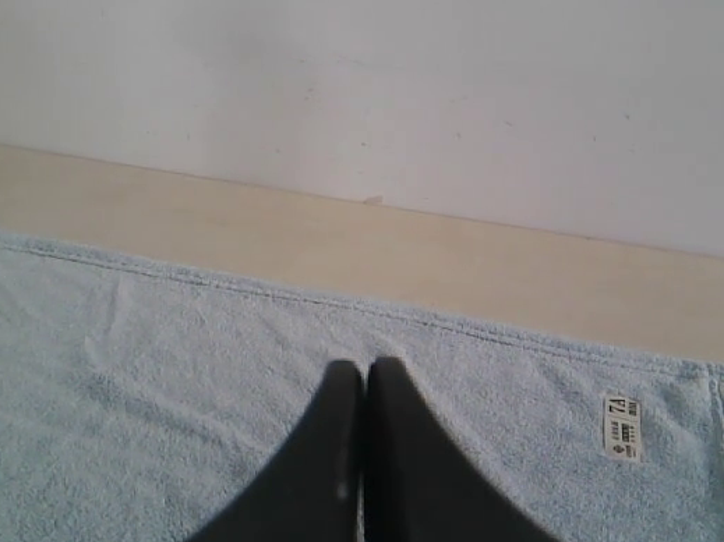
Query: At what distance from the camera does the spot at pixel (532, 243) appear?
(a) 992mm (b) 630mm (c) 400mm (d) 254mm
Result: b
Query: Measure how far the spot at pixel (176, 286) and the spot at pixel (45, 435) are from each other.
(a) 114mm (b) 163mm
Result: b
Query: Give me the depth of the spot at pixel (45, 435).
(a) 134mm (b) 76mm (c) 418mm (d) 236mm
Result: c
Query: Quick one: the spot at pixel (288, 446) nearer the lens than the spot at pixel (498, 541)?
(a) Yes (b) No
Result: b
